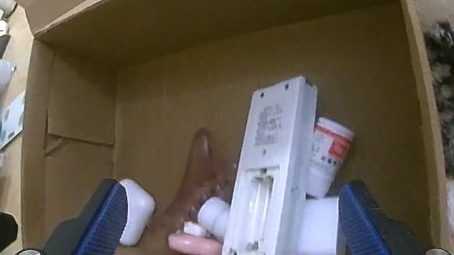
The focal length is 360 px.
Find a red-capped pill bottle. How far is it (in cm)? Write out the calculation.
Pixel: (330, 152)
Opposite edges: (308, 197), (337, 122)
Span in pixels = √((337 - 308)² + (197 - 122)²) = 80 px
Real span ≈ 5.1 cm
Depth = focal length · real span / span in pixels = 360 · 5.1 / 80 = 22.9 cm
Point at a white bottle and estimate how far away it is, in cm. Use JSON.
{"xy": [321, 238], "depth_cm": 20.0}
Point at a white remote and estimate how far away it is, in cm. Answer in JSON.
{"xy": [274, 173], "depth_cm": 21.5}
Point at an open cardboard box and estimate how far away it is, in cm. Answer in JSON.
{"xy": [215, 14], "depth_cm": 26.2}
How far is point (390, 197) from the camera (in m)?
0.211
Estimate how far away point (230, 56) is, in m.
0.297
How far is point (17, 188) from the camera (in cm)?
126.2
